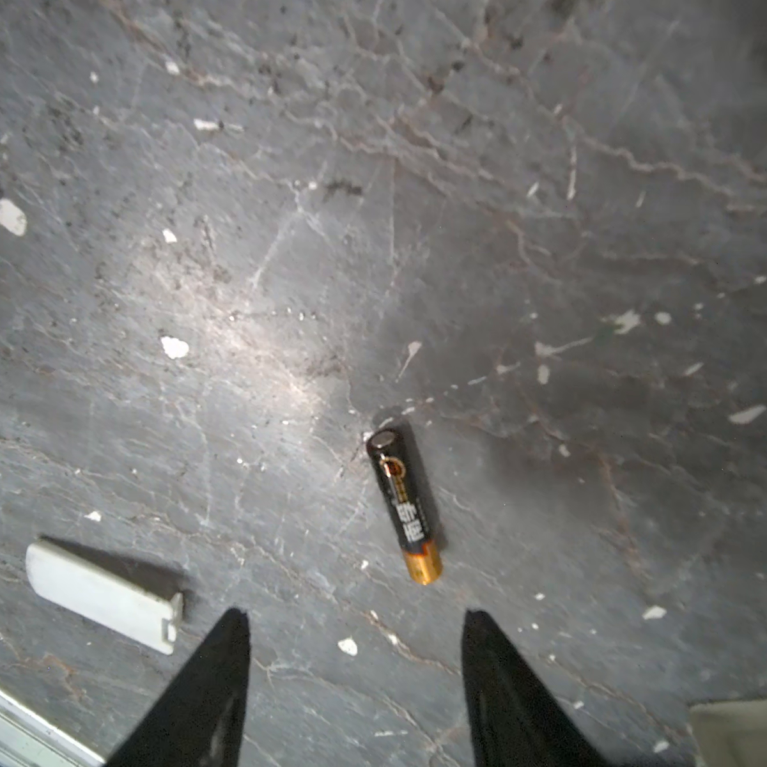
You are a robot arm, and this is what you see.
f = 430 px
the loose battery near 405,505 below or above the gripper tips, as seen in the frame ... Above
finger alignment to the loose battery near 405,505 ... Right by 14 mm, up by 9 mm
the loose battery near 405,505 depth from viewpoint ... 114 mm
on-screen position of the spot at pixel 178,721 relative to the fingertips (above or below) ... Below
